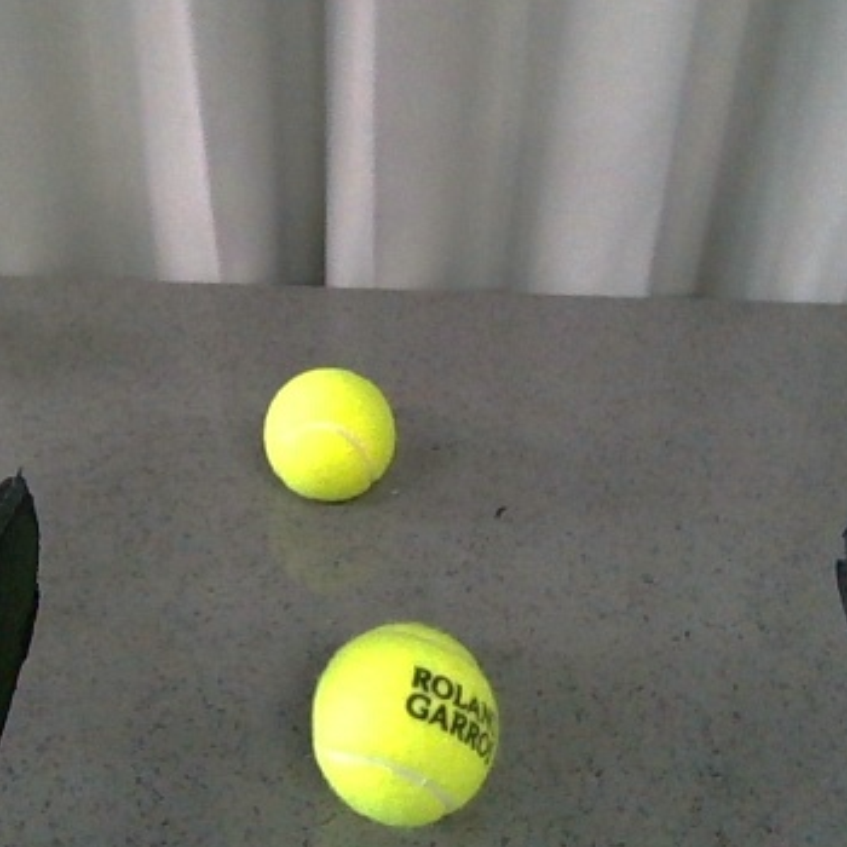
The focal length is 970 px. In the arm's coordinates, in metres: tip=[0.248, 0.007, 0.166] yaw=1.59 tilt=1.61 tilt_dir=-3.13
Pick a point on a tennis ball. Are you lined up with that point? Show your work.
Tennis ball: at (405, 722)
Spot straight below the gripper: below the image
Error right in the image: about 0.007 m
Error up in the image: about 0.146 m
Image right, in the arm's axes = (cos(yaw), sin(yaw)) = (cos(1.59), sin(1.59)) = (-0.019, 1.000)
Image up, in the arm's axes = (-sin(yaw), cos(yaw)) = (-1.000, -0.019)
Move = error right * image right + error up * image up = 0.007 * (-0.019, 1.000) + 0.146 * (-1.000, -0.019) = (-0.146, 0.004) m
Goal = tip + move = (0.248, 0.007) + (-0.146, 0.004) = (0.102, 0.011) m
Distance to move = sqrt((-0.146)^2 + 0.004^2) = 0.146 m
Lined up (within 0.02 m)? 0.146 >= 0.02, so no
